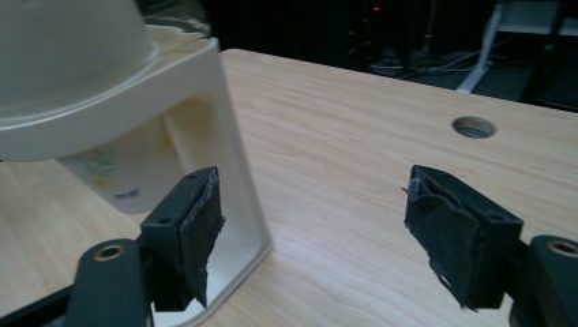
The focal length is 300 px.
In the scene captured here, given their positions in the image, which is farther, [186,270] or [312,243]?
[312,243]

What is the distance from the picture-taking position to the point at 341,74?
1.737 feet

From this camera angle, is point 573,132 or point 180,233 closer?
point 180,233

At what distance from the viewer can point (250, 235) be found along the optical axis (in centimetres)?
26.1

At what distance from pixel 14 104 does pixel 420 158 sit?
34.7 cm

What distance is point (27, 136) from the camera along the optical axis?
11.8 cm

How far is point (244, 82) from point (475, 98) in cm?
37.9

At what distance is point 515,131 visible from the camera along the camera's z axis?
35.8 centimetres

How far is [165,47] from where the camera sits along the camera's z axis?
0.485 feet

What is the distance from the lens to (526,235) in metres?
0.26

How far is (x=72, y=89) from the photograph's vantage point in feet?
0.40

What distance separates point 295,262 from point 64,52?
0.22m

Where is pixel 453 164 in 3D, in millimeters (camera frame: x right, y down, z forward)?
(185, 1, 331)

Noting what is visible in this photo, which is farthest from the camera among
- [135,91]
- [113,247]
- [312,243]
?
[312,243]

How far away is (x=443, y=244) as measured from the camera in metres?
0.08

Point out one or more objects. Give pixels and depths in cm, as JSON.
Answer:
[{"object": "white stand", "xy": [225, 149], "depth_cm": 19.6}, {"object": "printed cup", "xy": [115, 177], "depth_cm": 16.5}]

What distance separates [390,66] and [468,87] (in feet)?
1.61

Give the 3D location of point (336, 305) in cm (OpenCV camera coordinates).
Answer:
(3.7, 11.1, 23.0)
